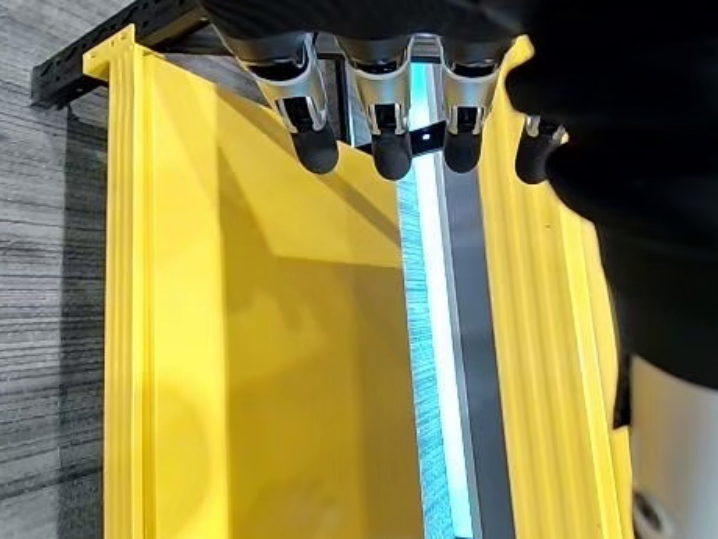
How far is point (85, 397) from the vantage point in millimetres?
520

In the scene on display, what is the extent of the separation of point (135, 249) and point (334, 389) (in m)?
0.278

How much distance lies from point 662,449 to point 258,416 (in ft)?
1.499

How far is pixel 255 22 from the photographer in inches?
3.45

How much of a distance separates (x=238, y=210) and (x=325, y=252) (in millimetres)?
132

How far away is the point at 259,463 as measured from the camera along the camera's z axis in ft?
1.571

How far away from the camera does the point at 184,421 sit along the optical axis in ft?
1.377

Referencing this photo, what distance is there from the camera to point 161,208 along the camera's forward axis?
41.6cm

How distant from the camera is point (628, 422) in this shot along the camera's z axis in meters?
0.070

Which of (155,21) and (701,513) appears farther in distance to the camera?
(155,21)

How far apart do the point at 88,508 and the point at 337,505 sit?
0.248 m

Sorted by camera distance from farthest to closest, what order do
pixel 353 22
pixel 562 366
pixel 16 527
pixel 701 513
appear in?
1. pixel 16 527
2. pixel 562 366
3. pixel 353 22
4. pixel 701 513

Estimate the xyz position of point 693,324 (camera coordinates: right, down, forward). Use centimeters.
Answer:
(3.9, 0.6, 5.3)

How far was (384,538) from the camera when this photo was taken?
2.108ft

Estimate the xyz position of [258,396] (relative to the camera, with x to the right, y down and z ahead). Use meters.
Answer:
(-0.095, 0.122, 0.484)

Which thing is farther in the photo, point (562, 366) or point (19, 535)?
point (19, 535)

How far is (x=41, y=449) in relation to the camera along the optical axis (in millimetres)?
486

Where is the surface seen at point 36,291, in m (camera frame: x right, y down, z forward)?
(-0.297, 0.021, 0.498)

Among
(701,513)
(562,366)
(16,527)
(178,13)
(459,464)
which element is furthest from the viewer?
(459,464)

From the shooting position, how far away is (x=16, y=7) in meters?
0.515

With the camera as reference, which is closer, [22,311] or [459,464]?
[22,311]

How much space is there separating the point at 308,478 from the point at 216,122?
37.2 cm

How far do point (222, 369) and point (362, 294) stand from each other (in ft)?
0.760
